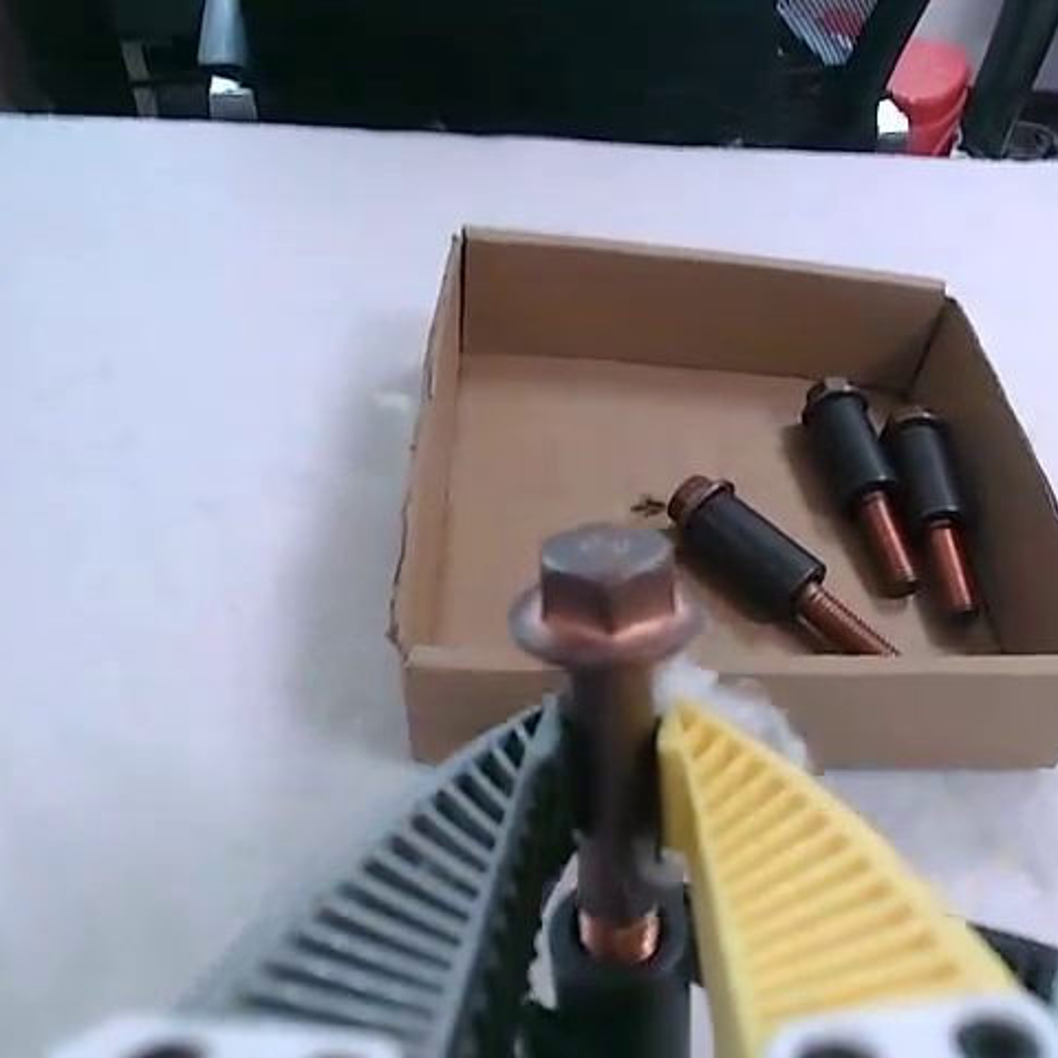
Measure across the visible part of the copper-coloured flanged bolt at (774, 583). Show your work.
Physical size ≈ 2.2 cm
Endpoints: (753, 609), (805, 549)
Size in pixels = sqrt((805 - 753)^2 + (609 - 549)^2) = 79 px
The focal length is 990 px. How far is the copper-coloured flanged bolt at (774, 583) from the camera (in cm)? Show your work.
Distance = focal length * physical size / size in pixels = 990 * 2.2 / 79 = 27.6 cm
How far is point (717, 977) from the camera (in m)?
0.088
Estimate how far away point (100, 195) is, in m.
0.391
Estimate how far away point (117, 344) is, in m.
0.328
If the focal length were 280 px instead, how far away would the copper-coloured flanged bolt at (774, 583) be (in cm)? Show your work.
Distance = focal length * physical size / size in pixels = 280 * 2.2 / 79 = 7.8 cm
